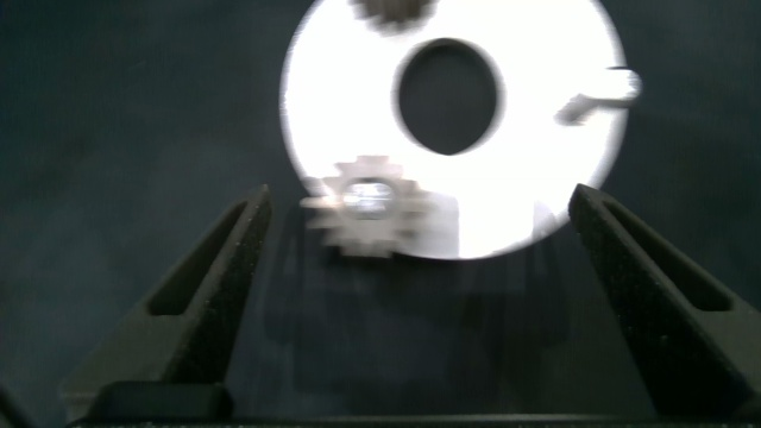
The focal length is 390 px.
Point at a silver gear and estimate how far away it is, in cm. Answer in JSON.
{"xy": [371, 207], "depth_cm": 13.5}
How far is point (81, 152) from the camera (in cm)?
17.5
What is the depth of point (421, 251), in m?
0.162
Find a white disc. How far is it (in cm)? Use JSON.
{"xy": [501, 186], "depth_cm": 16.0}
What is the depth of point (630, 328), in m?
0.093
